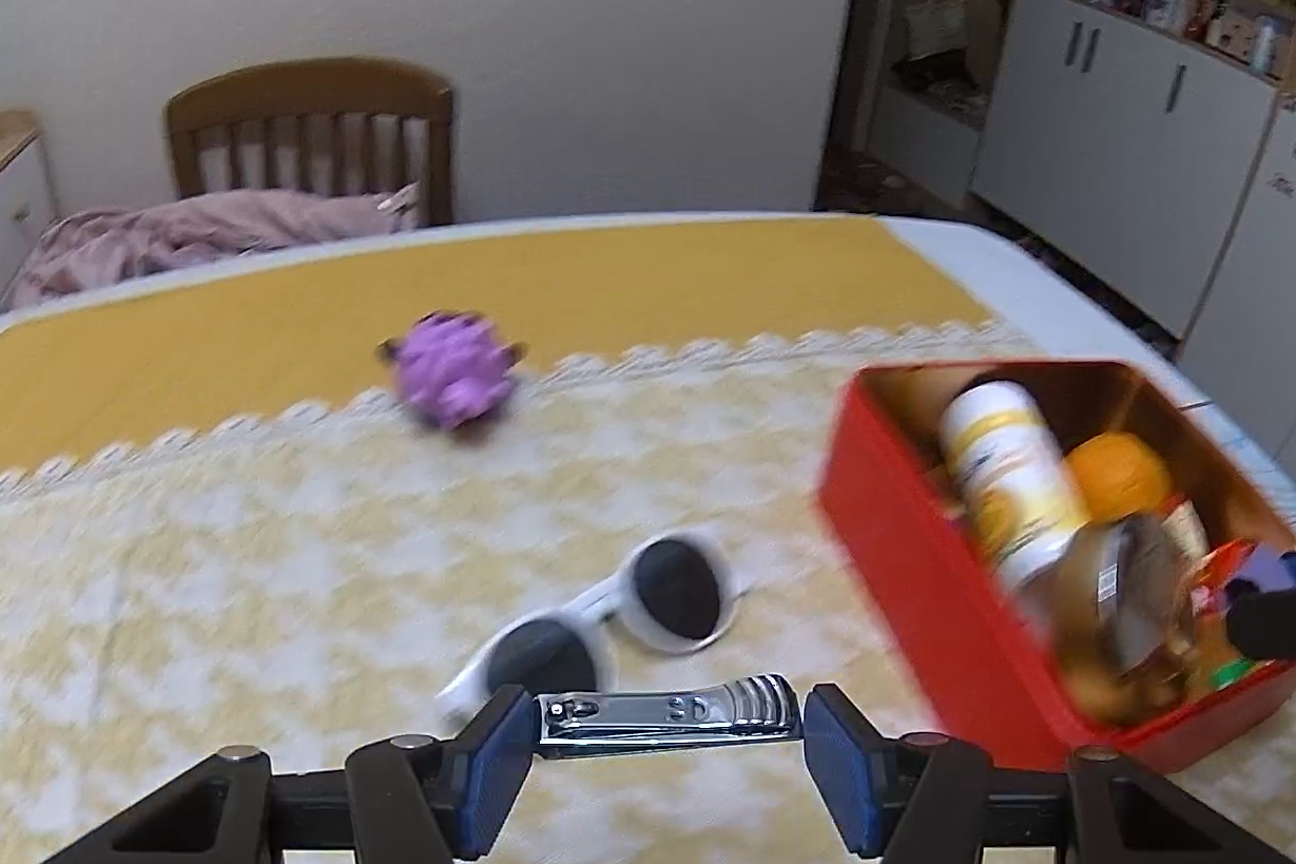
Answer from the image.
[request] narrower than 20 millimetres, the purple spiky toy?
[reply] Nope
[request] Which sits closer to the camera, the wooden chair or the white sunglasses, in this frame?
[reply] The white sunglasses
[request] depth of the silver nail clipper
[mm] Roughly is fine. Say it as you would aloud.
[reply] One hundred fifty-three millimetres
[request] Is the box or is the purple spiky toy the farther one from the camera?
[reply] The purple spiky toy
